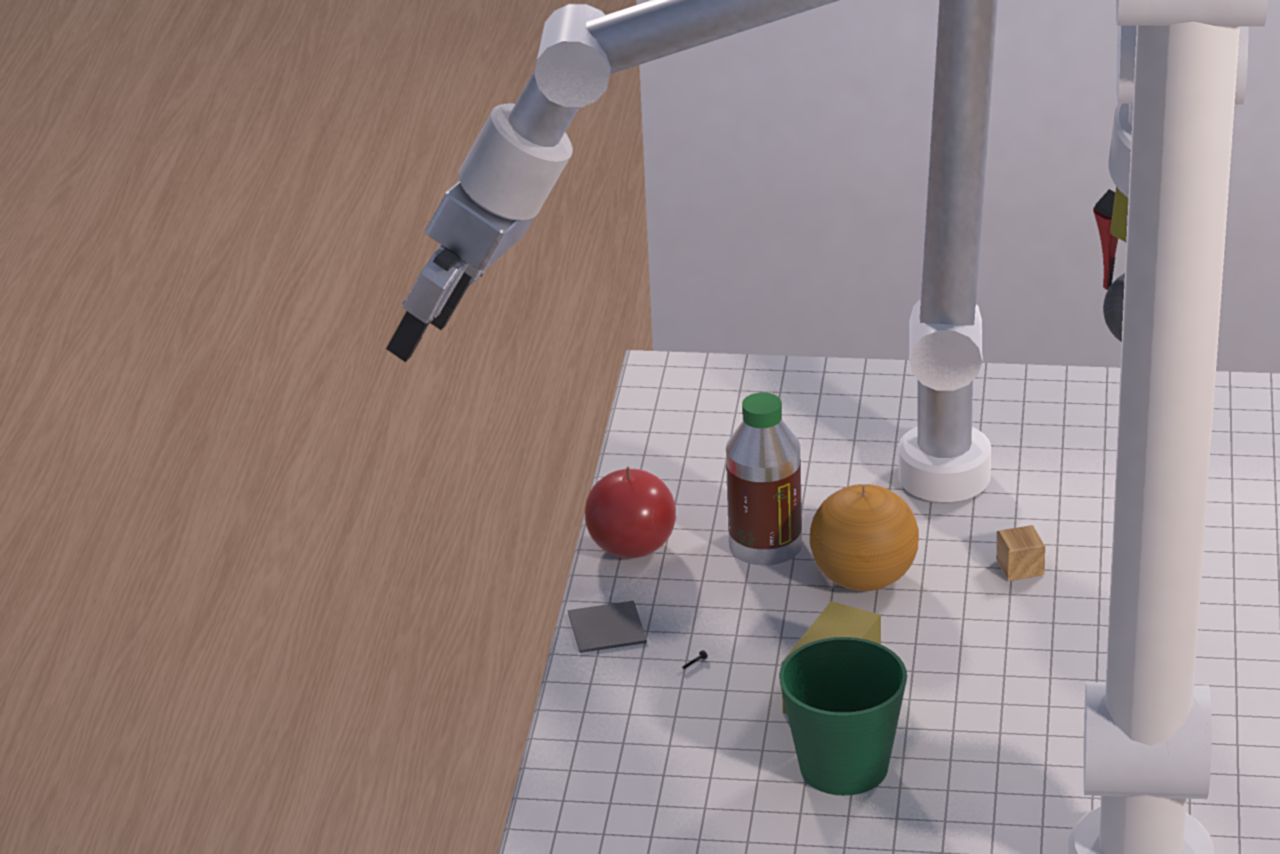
### depth from camera for the cup at (843,711)
Around 7.9 feet

### How far off is the bottle at (764,484) from whoever took this picture?
Around 8.4 feet

### How distant is the cube at (1020,553) from the bottle at (764,484)?
Around 0.7 feet

### Along the viewing direction, how far away is the cube at (1020,553)?
Around 8.4 feet

### What depth would a depth sensor at the camera report for the tile at (607,626)?
Around 8.3 feet

